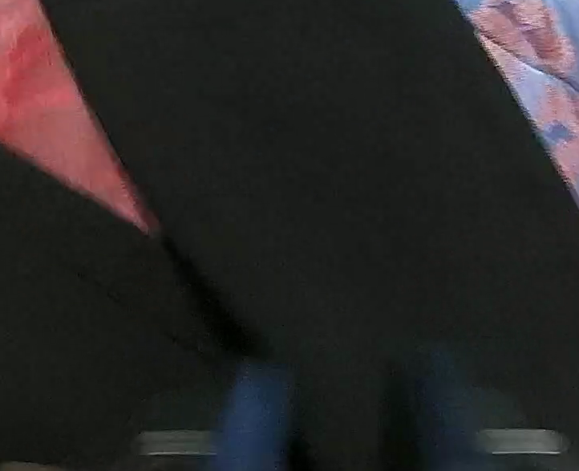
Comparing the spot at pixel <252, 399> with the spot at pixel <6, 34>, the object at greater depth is the spot at pixel <6, 34>.
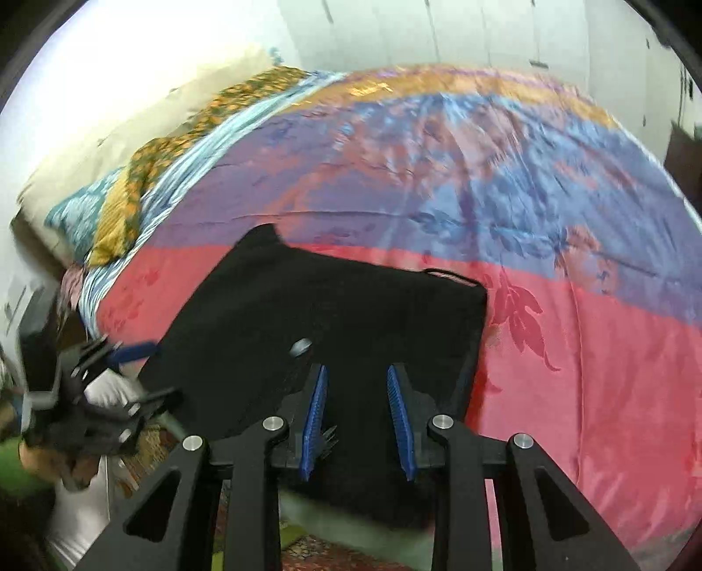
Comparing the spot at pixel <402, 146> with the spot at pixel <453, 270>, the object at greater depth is the spot at pixel <402, 146>.
